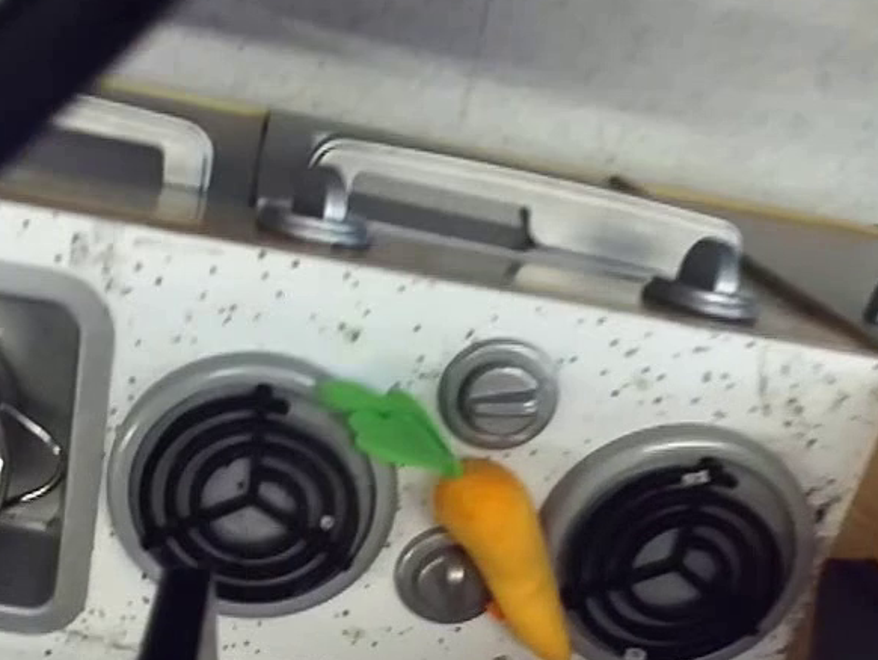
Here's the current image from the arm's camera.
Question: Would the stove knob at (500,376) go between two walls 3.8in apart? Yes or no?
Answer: yes

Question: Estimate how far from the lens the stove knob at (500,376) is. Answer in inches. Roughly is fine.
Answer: 19in

